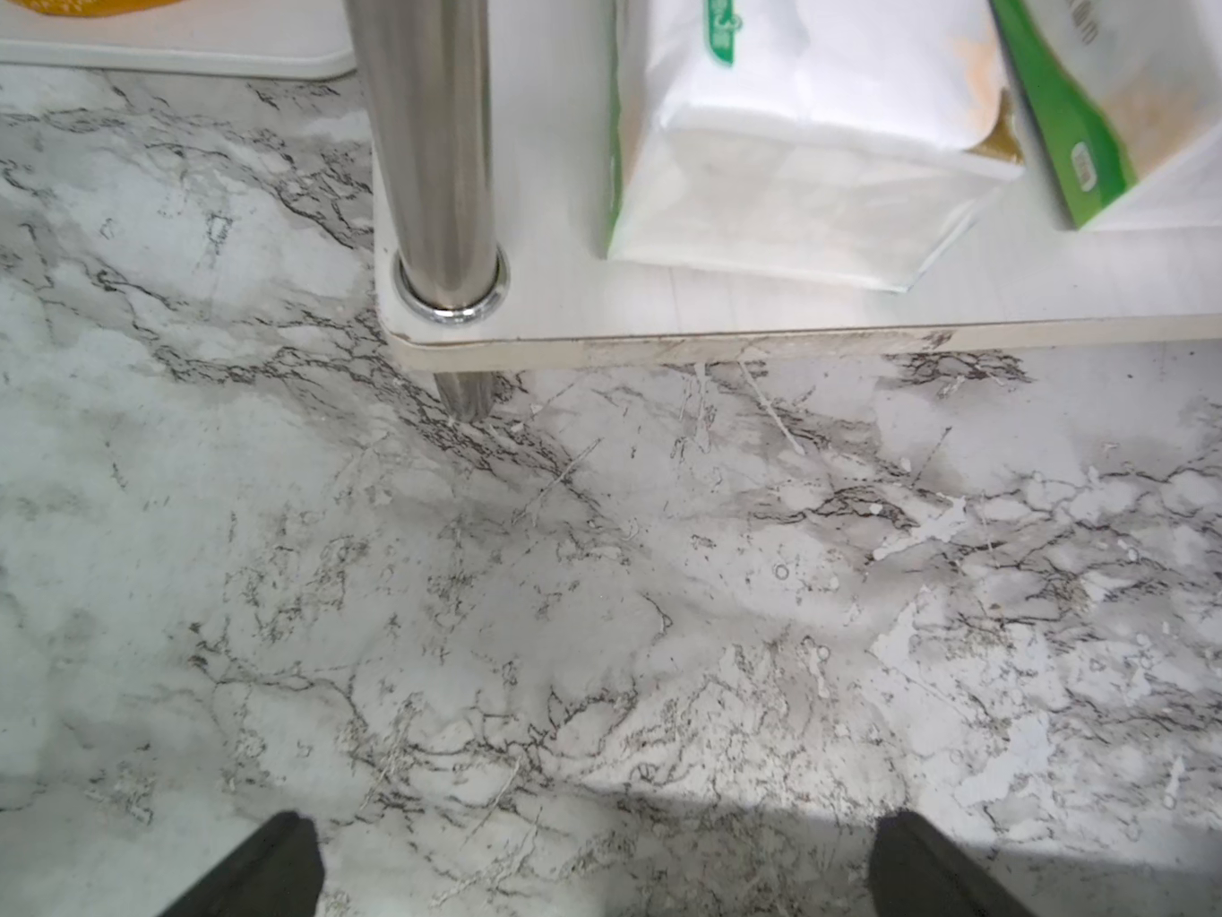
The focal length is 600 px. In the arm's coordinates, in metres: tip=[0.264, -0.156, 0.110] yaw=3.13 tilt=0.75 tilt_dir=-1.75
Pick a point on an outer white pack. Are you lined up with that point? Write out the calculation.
Outer white pack: pixel (820, 147)
Where the gripper would land if it went straight down: (532, 757)
Gap right in the picture ≈ 0.051 m
Gap up in the picture ≈ 0.127 m
Picture right, in the arm's axes = (cos(yaw), sin(yaw)) = (cos(3.13), sin(3.13)) = (-1.000, 0.012)
Picture up, in the arm's axes = (-sin(yaw), cos(yaw)) = (-0.012, -1.000)
Move = gap right · picture right + gap up · picture up = 0.051 · (-1.000, 0.012) + 0.127 · (-0.012, -1.000) = (-0.053, -0.126) m
Target = tip + move = (0.264, -0.156) + (-0.053, -0.126) = (0.211, -0.282) m
Length of the move = √((-0.053)² + (-0.126)²) = 0.137 m
Lined up (within 0.02 m)? 0.137 ≥ 0.02, so no
